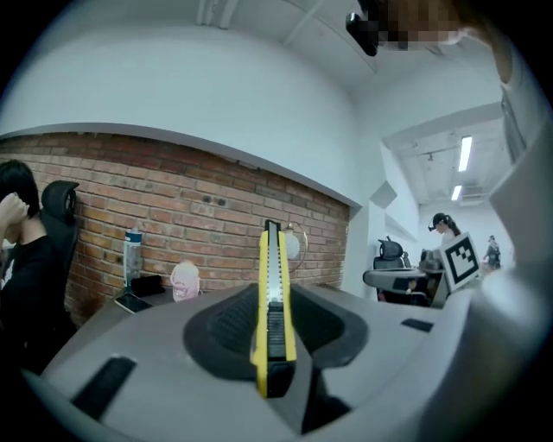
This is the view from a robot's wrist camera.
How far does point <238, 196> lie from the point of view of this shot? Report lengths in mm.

650 mm

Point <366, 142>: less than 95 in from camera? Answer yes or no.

yes

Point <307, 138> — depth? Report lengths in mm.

718 mm

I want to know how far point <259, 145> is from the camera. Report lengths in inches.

22.3 in

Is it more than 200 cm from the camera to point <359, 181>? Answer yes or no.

no

